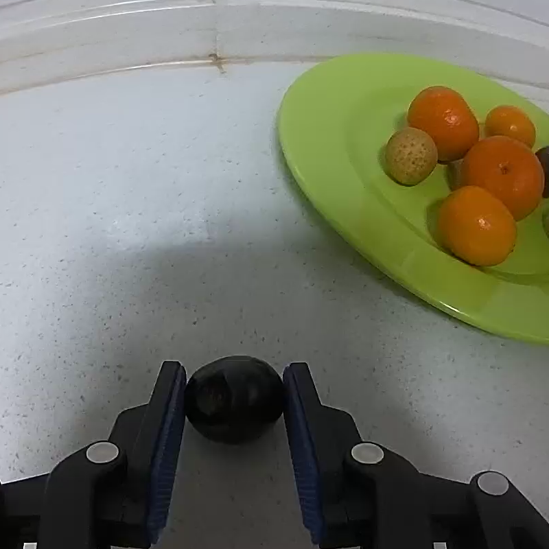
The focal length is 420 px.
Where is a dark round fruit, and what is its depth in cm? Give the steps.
Pixel: (232, 397)
Edges: (234, 355), (234, 444)
Span in the image = 444 - 355 = 89 px
True span ~ 2.4 cm
Depth = focal length * true span / span in the image = 420 * 2.4 / 89 = 11.3 cm
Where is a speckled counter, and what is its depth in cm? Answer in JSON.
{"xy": [101, 248], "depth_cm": 16.7}
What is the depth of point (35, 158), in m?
0.205
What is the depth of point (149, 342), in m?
0.143
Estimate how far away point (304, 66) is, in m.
0.271
